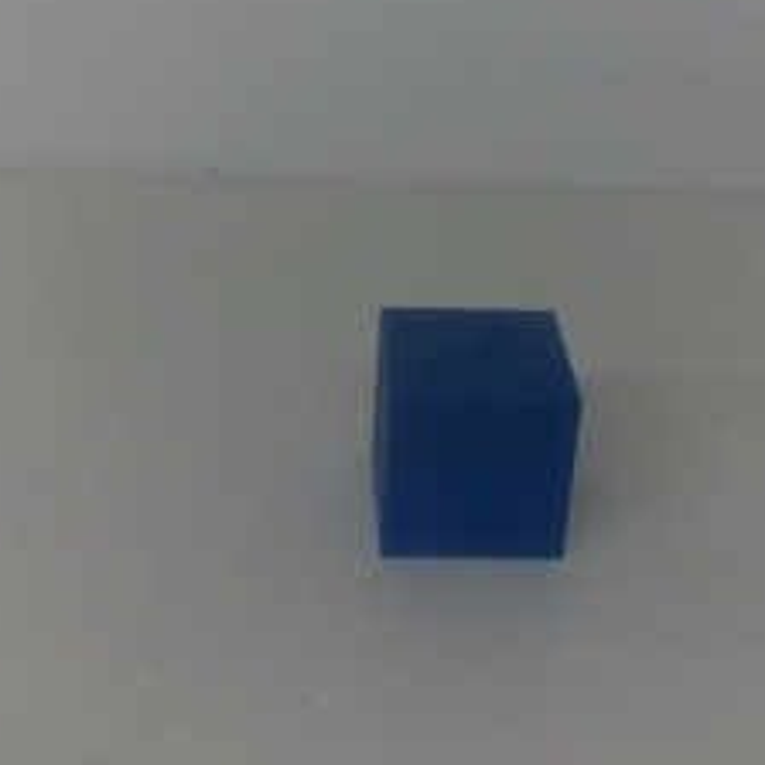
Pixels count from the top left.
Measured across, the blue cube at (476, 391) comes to 51 millimeters.
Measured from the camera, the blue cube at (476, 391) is 390 millimeters away.
